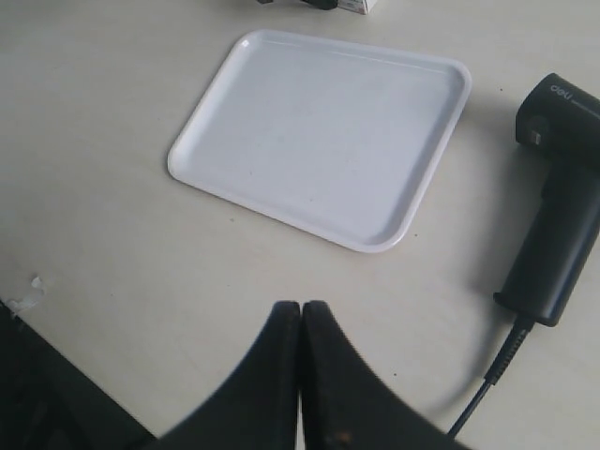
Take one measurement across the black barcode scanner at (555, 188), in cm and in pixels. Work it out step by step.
Physical span: about 15.8 cm
Opposite edges: (539, 321), (568, 82)
Apparent span = sqrt((568 - 539)^2 + (321 - 82)^2) = 241 px
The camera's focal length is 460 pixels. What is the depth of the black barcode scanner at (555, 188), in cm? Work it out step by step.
Depth = focal length * physical span / apparent span = 460 * 15.8 / 241 = 30.2 cm
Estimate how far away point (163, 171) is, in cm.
48.7
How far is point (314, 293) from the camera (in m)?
0.38
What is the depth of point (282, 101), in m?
0.47
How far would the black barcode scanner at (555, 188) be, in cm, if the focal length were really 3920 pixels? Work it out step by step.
Depth = focal length * physical span / apparent span = 3920 * 15.8 / 241 = 257.0 cm
